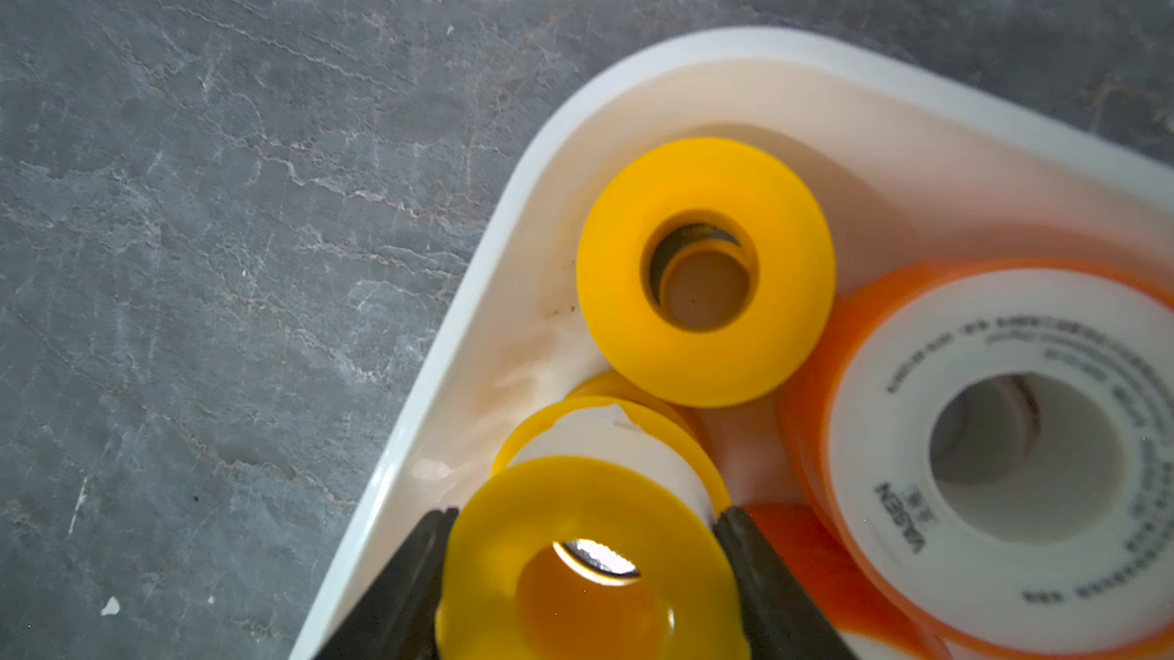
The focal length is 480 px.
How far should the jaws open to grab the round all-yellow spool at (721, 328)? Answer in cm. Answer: I'd estimate 5.7 cm.
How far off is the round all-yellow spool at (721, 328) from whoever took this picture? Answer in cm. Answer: The camera is 10.8 cm from the round all-yellow spool at (721, 328).
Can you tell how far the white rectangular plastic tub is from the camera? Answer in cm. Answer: 9.4 cm, roughly.
